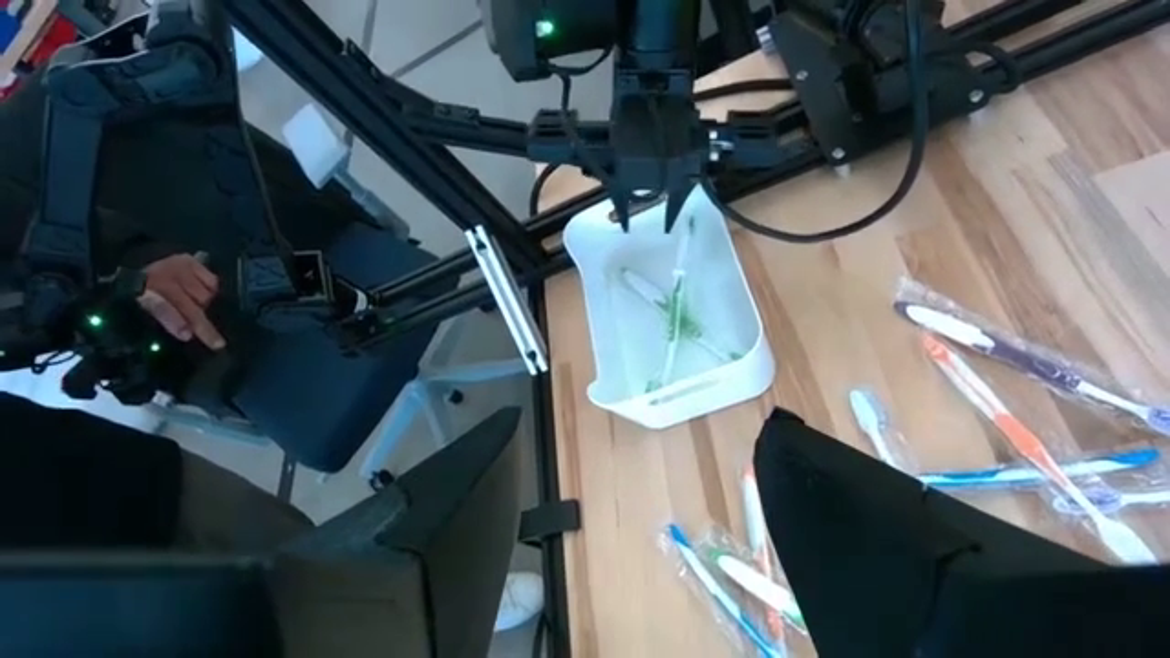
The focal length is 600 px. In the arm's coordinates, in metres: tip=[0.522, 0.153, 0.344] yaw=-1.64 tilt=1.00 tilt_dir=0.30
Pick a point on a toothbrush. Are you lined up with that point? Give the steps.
Toothbrush: at (1119, 538)
Where the gripper would land, going straight down: (870, 612)
Offset right in the picture ~ 0.137 m
Offset up in the picture ~ 0.033 m
Picture right, in the arm's axes = (cos(yaw), sin(yaw)) = (cos(-1.64), sin(-1.64)) = (-0.069, -0.998)
Picture up, in the arm's axes = (-sin(yaw), cos(yaw)) = (0.998, -0.069)
Move = offset right * picture right + offset up * picture up = 0.137 * (-0.069, -0.998) + 0.033 * (0.998, -0.069) = (0.023, -0.139) m
New position = tip + move = (0.522, 0.153) + (0.023, -0.139) = (0.545, 0.014) m
Length of the move = sqrt(0.023**2 + (-0.139)**2) = 0.141 m
Lined up (within 0.02 m)? 0.141 >= 0.02, so no
